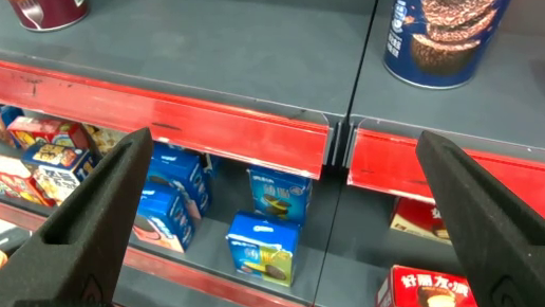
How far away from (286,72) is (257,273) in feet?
1.214

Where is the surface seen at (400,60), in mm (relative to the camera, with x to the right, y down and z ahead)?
(93, -68, 253)

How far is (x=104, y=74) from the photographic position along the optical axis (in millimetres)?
289

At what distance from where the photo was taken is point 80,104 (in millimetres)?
297

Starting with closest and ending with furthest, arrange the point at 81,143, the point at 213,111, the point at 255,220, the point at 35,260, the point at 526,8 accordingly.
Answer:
the point at 35,260
the point at 213,111
the point at 526,8
the point at 255,220
the point at 81,143

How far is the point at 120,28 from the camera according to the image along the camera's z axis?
1.094ft

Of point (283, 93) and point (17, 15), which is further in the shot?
point (17, 15)

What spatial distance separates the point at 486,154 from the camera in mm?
222

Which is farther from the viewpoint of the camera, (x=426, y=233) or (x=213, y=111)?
(x=426, y=233)

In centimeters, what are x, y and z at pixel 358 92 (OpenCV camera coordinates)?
(6.3, -4.5, 25.5)

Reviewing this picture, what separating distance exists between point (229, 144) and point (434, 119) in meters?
0.148

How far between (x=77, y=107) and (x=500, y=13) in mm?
330

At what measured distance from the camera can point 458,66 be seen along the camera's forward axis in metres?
0.240

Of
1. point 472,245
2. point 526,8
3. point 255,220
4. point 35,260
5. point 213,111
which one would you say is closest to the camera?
point 35,260

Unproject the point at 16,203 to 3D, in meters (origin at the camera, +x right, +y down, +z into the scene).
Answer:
(-0.512, 0.100, 0.670)

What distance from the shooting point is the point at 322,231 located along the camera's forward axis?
600 mm

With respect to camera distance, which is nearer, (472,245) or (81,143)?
(472,245)

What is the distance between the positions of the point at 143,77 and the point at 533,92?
0.963ft

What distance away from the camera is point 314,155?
252mm

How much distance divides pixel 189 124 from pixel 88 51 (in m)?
0.131

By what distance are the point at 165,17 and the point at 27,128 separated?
1.689 feet

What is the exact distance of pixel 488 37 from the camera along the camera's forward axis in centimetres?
23.0

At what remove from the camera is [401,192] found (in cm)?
24.5
